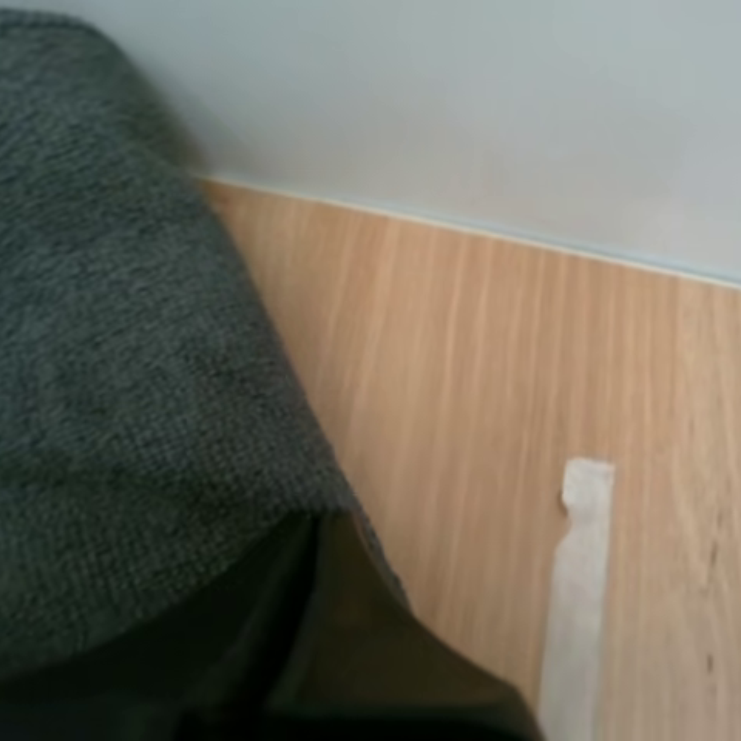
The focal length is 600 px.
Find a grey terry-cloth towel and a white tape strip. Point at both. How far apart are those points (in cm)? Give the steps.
Grey terry-cloth towel: at (108, 428), depth ~ 11.6 cm
White tape strip: at (571, 655), depth ~ 11.9 cm
Gap in the image plane ~ 10.2 cm
Depth gap = 11.9 - 11.6 = 0.3 cm
Distance = sqrt(gap in the image plane**2 + depth gap**2) = sqrt(10.2**2 + 0.3**2) = 10.2 cm
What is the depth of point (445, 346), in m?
0.143
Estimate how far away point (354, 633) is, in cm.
6.9
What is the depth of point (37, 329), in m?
0.125
